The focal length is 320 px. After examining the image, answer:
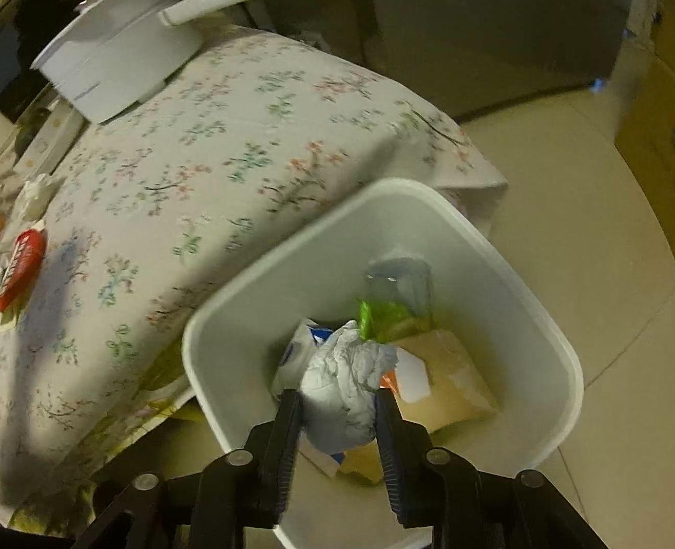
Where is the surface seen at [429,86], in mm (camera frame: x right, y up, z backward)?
(154, 329, -460)

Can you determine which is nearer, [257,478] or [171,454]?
[257,478]

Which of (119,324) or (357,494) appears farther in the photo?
(357,494)

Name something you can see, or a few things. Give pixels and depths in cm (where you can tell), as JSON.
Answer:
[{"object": "white bin", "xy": [531, 316], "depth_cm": 17.7}, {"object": "pale tiled floor", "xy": [633, 347]}]

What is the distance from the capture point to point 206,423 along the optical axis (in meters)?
0.455

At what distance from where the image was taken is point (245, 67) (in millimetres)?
285

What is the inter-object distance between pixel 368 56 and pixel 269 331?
17.37 inches

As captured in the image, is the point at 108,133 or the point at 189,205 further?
the point at 108,133

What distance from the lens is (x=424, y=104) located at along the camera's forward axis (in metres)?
0.201

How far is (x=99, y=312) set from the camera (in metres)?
0.187

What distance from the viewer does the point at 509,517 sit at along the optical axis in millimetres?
53

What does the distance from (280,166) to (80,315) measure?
19.7 cm

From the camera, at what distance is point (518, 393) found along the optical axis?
8.55 inches

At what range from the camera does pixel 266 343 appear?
0.306m

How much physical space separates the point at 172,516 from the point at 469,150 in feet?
0.870

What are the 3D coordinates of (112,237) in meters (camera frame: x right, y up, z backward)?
(-0.188, 0.038, -0.217)

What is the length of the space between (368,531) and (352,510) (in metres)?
0.044

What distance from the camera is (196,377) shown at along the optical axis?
20.3 cm
